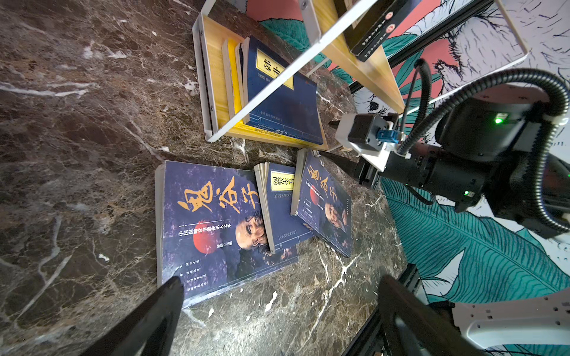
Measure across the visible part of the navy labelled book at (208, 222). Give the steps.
Actual size ≈ 15.8 cm
Endpoints: (184, 163), (235, 286)
Size in the image = √((235 - 184)² + (286 - 163)²) = 133 px
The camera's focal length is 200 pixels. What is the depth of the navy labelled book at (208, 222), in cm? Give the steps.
Distance = focal length × actual size / size in the image = 200 × 15.8 / 133 = 23.8 cm
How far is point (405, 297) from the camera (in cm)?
7.6
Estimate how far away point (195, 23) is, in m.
0.342
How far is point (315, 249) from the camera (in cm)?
40.2
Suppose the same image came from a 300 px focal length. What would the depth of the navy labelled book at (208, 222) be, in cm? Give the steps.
Distance = focal length × actual size / size in the image = 300 × 15.8 / 133 = 35.6 cm
